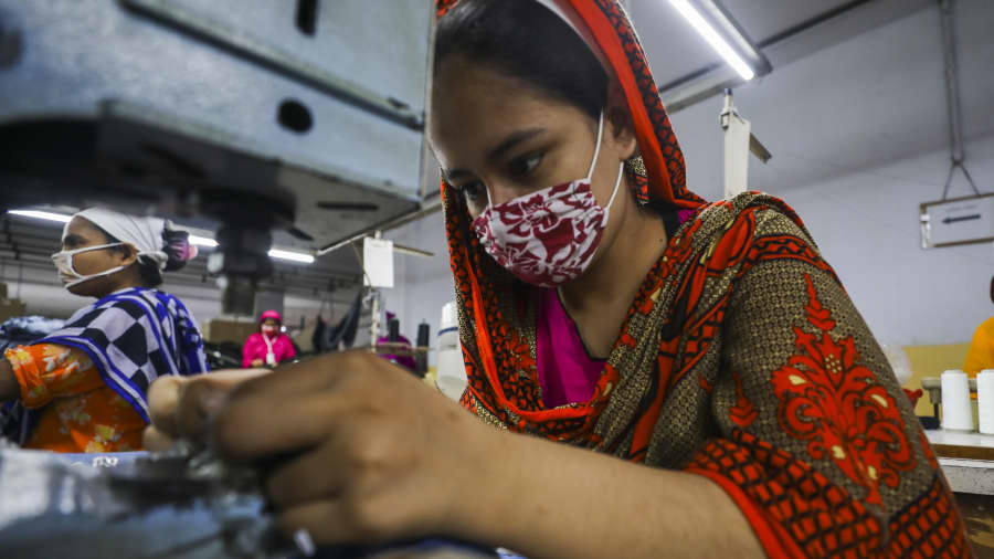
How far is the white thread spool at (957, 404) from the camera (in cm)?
180.3
